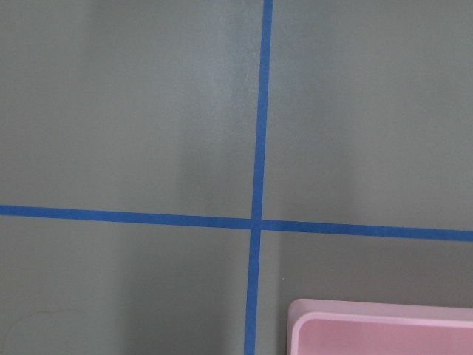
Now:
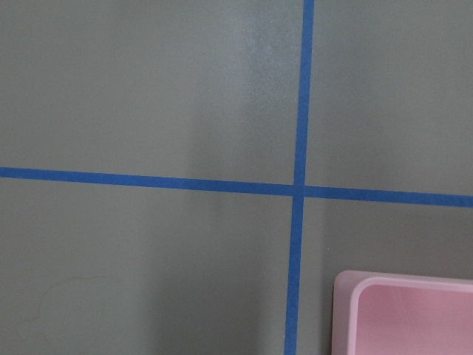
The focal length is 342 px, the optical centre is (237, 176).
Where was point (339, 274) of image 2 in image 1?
[292, 302]
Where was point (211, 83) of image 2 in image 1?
[174, 122]
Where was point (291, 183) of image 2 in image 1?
[249, 217]
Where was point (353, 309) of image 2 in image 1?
[294, 342]
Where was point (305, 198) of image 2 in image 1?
[262, 231]
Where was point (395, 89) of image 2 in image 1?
[343, 130]
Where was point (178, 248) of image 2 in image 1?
[142, 281]
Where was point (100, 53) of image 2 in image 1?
[68, 93]
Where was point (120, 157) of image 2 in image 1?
[86, 193]
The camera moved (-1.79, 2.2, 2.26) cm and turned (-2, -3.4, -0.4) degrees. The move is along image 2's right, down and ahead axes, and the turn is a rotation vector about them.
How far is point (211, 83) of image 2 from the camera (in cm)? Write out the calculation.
In image 1: (174, 122)
Lens distortion: small
Corrected for the turn = (174, 122) rotated by (2, 3.4, 0.4) degrees = (195, 110)
Shift in y = 110 - 83 = 27 px
Pixels from centre = 110 - 176 = -66 px
Depth = (focal length × move down - pixels from centre × move ahead) / shift = (342 × 2.2 - (-66) × 2.26) / 27 = (752.4 - (-149.16)) / 27 = 901.56 / 27 = 33.4 cm
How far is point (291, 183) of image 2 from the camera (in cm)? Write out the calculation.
In image 1: (249, 217)
Lens distortion: small
Corrected for the turn = (249, 217) rotated by (2, 3.4, 0.4) degrees = (269, 205)
Shift in x = 269 - 291 = -22 px
Pixels from centre = 269 - 237 = 32 px
Depth = (focal length × move right - pixels from centre × move ahead) / shift = (342 × (-1.79) - 32 × 2.26) / (-22) = (-612.18 - 72.32) / (-22) = -684.5 / (-22) = 31.1 cm
